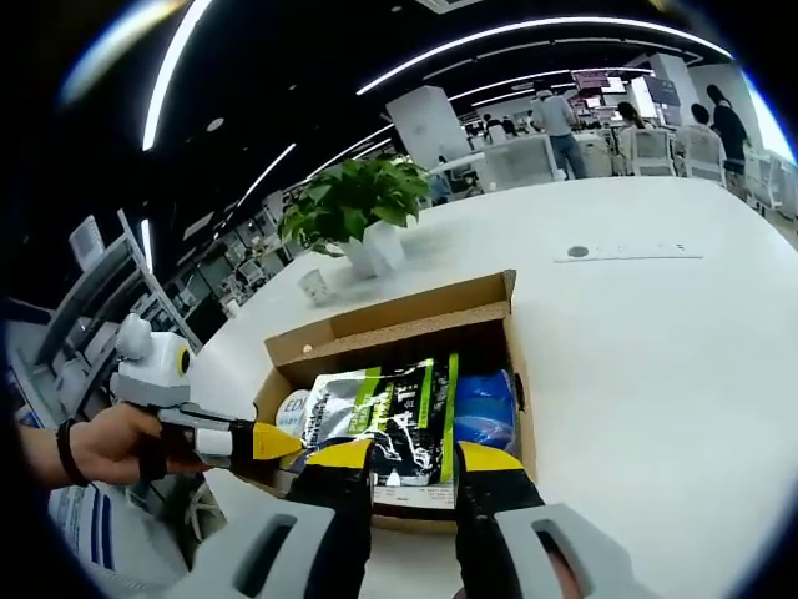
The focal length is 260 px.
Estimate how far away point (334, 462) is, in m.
0.076
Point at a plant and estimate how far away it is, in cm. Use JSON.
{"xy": [355, 194], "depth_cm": 52.3}
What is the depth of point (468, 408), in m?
0.194
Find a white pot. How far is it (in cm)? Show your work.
Pixel: (375, 256)
Opposite edges: (352, 265), (398, 238)
Apparent size = sqrt((398 - 352)^2 + (265 - 238)^2) = 53 px
Real size: about 13.6 cm
Distance from the camera = focal length * real size / apparent size = 260 * 13.6 / 53 = 66.7 cm
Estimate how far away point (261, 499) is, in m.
0.245
